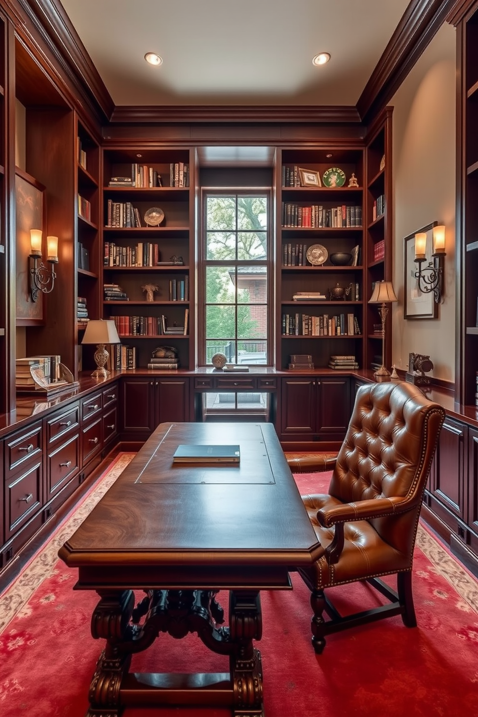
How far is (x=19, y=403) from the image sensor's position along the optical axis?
2.65 m

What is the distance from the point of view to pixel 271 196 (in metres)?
4.90

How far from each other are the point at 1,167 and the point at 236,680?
2782mm

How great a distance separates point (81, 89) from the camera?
3.71 metres

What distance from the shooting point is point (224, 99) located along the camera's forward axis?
13.7ft

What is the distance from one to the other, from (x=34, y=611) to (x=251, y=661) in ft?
3.77

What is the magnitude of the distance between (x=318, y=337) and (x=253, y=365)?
35.2 inches

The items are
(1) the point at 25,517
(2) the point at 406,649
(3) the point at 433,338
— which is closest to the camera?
(2) the point at 406,649

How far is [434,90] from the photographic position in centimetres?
305

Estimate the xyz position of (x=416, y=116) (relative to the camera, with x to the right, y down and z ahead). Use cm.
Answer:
(146, -199, 337)

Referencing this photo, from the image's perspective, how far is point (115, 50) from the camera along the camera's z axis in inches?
137

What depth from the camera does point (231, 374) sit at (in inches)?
168

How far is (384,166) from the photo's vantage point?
13.2 feet

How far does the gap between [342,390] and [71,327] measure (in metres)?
2.71

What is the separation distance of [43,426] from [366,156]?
4.10m

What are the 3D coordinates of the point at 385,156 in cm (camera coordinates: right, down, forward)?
(141, -195, 396)

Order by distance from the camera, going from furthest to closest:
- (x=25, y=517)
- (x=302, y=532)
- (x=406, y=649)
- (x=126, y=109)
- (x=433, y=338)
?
(x=126, y=109), (x=433, y=338), (x=25, y=517), (x=406, y=649), (x=302, y=532)

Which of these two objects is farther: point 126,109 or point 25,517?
point 126,109

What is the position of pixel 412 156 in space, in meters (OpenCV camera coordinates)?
(1.48, -1.72, 3.49)

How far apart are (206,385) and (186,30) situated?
10.1ft

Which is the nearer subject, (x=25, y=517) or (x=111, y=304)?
(x=25, y=517)

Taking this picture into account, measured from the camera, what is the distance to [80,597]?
1.99m
